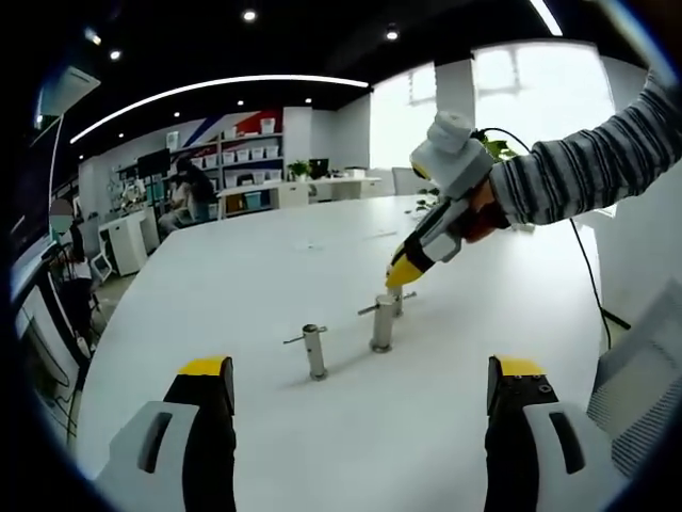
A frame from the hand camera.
Question: Find the distance between the spot at x=379, y=283 and the camera. Give it in centimetres. A rough figure will do.
Answer: 37 cm

Question: Let me know the depth of the spot at x=227, y=176. Give it in centimetres. A rough figure will do.
Answer: 409 cm

Question: How far into the scene is the spot at x=404, y=377, counting from the camera (centimetres)? A rough figure will do.
Answer: 20 cm

Question: How far away from the viewer does the spot at x=242, y=136 sit (centimetres)? A rough figure will do.
Answer: 395 cm

Question: The spot at x=345, y=161 vs the spot at x=330, y=416: is the first one nearer the camera? Return a boolean.
Answer: False

Question: Find the distance between the spot at x=535, y=255 and the camera. Give it in centimetres. A rough figure will do.
Answer: 49 cm

Question: Roughly how far is the spot at x=242, y=136 from the spot at x=330, y=416 in the actual scene (centimetres)? A rough figure will do.
Answer: 537 cm

